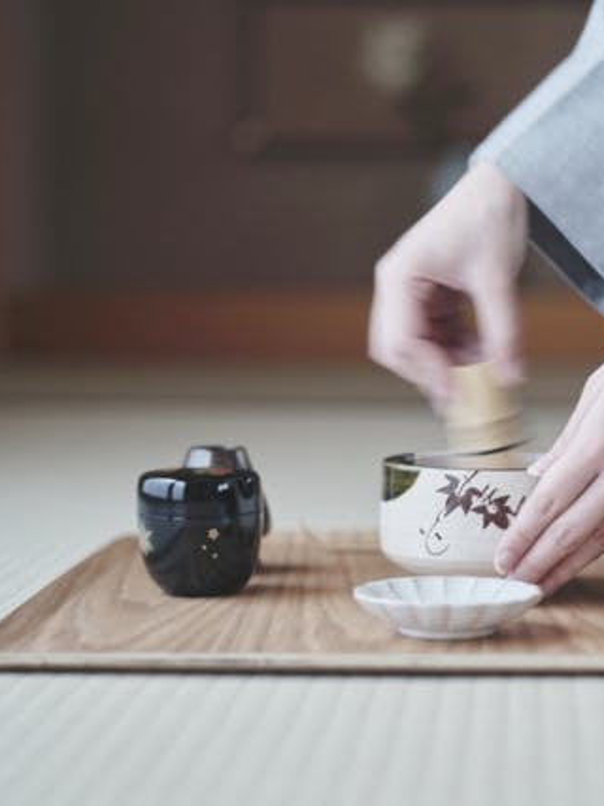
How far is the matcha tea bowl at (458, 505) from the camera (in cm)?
122.5
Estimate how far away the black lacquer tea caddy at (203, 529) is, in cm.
123.0
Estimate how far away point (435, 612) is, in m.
1.085
